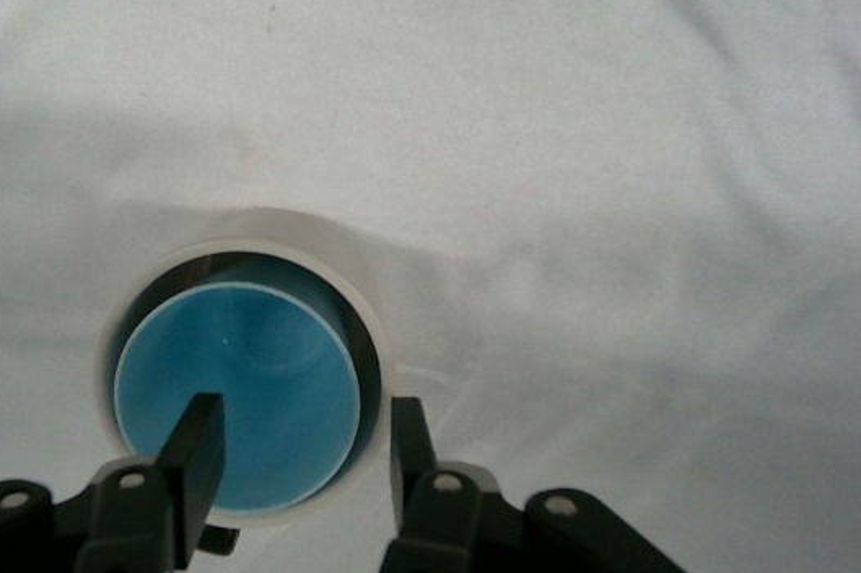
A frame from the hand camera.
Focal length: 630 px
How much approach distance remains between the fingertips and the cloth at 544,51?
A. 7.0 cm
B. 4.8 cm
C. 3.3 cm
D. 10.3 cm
D. 10.3 cm
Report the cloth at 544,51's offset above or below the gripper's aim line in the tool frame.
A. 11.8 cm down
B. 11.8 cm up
B. 11.8 cm up
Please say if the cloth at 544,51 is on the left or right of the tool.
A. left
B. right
B. right
